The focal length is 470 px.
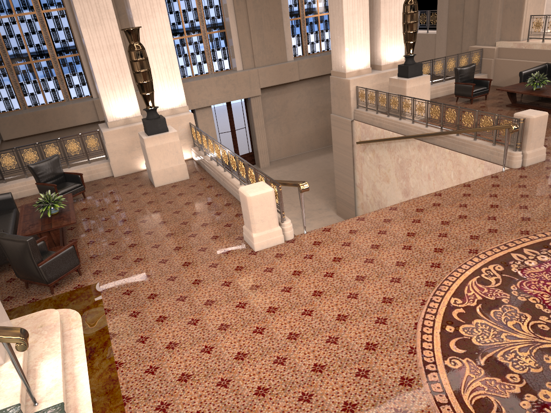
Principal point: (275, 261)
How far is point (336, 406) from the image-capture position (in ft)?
12.9

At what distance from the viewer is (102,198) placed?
30.0 feet

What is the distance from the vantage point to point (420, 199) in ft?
23.9

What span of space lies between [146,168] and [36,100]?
7990mm

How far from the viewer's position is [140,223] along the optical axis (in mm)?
7799

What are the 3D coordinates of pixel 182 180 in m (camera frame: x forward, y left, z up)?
(9.44, 1.86, 1.59)

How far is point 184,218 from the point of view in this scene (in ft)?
25.5

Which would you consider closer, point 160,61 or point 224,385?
point 224,385

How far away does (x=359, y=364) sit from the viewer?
14.2 feet

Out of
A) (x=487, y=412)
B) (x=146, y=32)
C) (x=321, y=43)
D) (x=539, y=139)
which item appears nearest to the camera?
(x=487, y=412)

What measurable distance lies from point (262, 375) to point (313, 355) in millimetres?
528

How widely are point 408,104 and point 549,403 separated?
25.3 ft

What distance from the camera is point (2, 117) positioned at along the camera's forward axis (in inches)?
579

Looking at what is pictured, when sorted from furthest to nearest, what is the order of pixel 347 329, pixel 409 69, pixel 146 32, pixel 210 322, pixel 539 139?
pixel 409 69, pixel 146 32, pixel 539 139, pixel 210 322, pixel 347 329

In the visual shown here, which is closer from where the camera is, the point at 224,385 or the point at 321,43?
the point at 224,385

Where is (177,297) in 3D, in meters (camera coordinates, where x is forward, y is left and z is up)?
(5.70, 1.17, -0.44)

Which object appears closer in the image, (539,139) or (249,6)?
(539,139)

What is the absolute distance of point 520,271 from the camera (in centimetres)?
529

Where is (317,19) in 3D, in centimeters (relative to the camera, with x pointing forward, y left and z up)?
(1822, -160, 930)

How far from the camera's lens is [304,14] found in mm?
17949

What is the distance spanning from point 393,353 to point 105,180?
7790 mm

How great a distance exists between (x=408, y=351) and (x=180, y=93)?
8127 mm

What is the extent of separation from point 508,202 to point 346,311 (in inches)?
135
